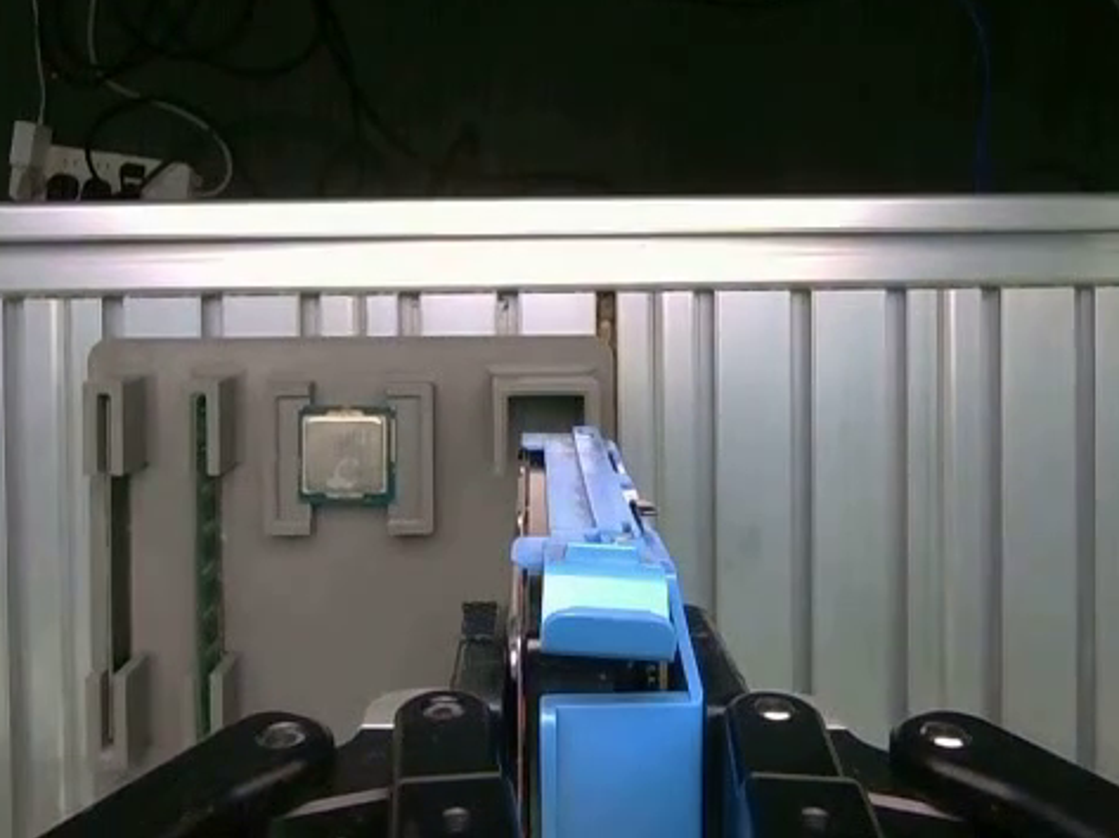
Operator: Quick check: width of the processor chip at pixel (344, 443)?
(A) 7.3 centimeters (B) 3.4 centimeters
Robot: (B) 3.4 centimeters
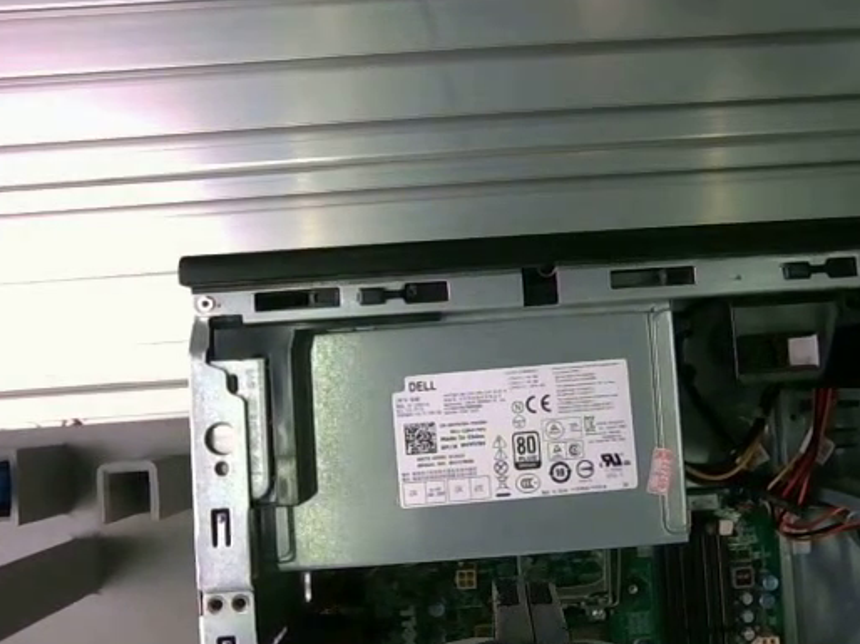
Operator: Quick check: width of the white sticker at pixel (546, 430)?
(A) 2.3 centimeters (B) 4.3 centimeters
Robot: (B) 4.3 centimeters
